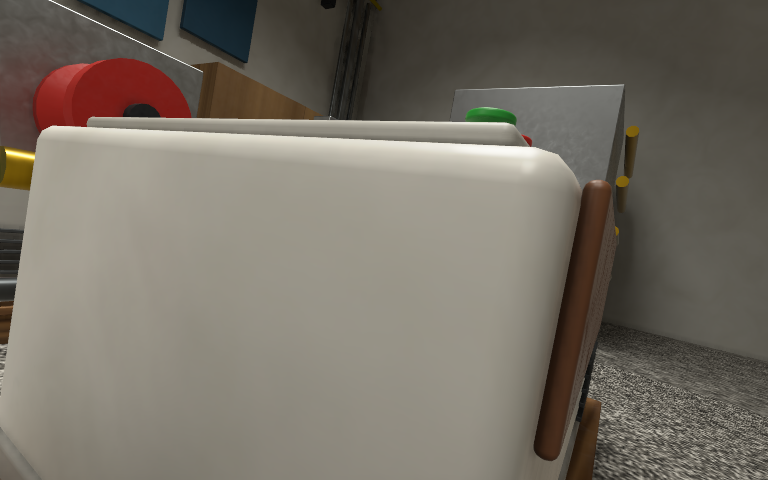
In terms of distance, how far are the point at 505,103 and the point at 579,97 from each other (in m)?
0.547

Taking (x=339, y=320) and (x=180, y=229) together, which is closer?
(x=339, y=320)

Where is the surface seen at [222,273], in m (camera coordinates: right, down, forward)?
(-0.150, 0.031, 0.363)

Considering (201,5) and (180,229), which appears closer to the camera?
(180,229)

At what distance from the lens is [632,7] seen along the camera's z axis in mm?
4301

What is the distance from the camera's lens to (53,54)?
155.2 cm

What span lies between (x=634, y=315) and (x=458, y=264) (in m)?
4.732

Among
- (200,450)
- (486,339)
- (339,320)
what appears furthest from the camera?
(200,450)

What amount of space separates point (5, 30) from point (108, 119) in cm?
139.1

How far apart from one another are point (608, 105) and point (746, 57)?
2267mm

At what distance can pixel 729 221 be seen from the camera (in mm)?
3774

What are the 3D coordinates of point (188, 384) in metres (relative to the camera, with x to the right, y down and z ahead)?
(-0.190, 0.140, 0.379)

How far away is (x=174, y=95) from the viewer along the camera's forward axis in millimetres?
1621

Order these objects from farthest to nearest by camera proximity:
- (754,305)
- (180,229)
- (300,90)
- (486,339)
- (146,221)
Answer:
(300,90)
(754,305)
(146,221)
(180,229)
(486,339)

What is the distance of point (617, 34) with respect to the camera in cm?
436.1

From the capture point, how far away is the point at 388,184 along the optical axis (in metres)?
0.276

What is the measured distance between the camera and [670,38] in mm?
4105

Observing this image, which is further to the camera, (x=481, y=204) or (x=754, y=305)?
(x=754, y=305)

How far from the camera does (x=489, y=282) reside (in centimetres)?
23.5

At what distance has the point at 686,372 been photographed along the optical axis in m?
2.609

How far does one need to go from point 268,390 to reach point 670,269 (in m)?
4.753

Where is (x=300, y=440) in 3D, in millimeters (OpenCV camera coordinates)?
(-65, 156, 303)

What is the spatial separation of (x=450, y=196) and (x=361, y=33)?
20.755 feet
